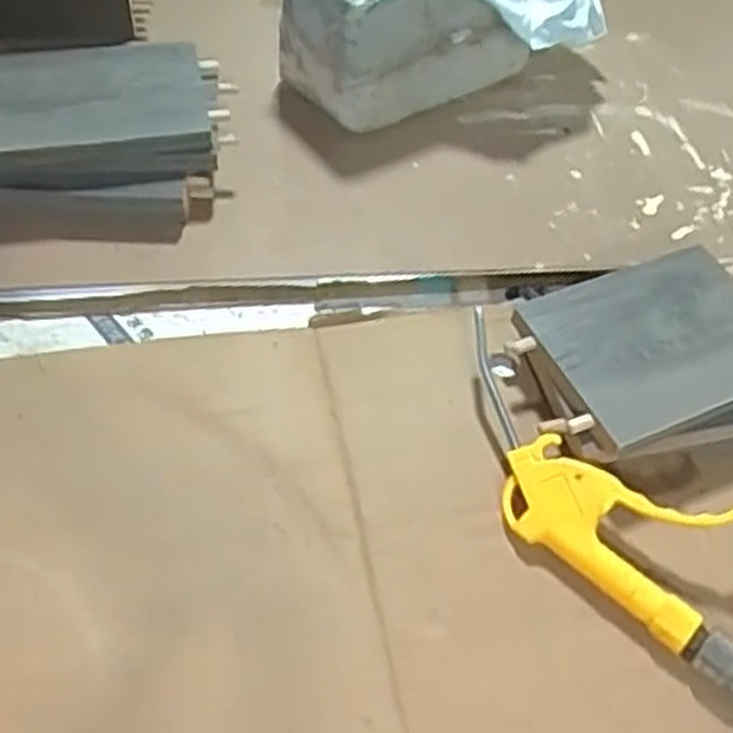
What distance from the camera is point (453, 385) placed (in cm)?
60.7

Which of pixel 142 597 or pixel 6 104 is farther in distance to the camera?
pixel 6 104

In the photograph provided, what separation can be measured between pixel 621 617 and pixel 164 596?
24.9cm

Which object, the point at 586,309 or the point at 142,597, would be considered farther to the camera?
the point at 586,309

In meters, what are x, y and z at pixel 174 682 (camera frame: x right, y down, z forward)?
(-0.099, 0.161, 0.488)

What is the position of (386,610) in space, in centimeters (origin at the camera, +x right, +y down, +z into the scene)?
(1.1, 13.4, 52.0)

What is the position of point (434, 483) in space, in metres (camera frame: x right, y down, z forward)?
(0.041, 0.070, 0.565)

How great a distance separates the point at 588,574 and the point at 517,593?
0.040m

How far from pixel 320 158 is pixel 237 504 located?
304 millimetres

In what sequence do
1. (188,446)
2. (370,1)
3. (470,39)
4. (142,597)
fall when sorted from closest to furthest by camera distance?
(142,597) < (188,446) < (370,1) < (470,39)

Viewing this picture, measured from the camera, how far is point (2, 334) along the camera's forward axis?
2.038 feet

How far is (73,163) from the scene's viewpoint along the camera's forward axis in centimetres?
63.2

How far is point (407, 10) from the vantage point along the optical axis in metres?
0.674

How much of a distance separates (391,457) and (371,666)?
13.0cm

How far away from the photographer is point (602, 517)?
0.533 metres

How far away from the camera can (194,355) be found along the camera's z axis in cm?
61.9

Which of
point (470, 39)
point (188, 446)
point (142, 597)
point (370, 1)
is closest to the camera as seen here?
point (142, 597)

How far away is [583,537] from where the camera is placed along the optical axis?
0.525 metres

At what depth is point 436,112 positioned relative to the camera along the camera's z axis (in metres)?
0.763

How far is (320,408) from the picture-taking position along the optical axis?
58.9 cm

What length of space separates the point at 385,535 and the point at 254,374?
0.137 m

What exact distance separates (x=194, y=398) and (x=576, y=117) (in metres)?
0.414

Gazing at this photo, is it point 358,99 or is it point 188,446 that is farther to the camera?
point 358,99
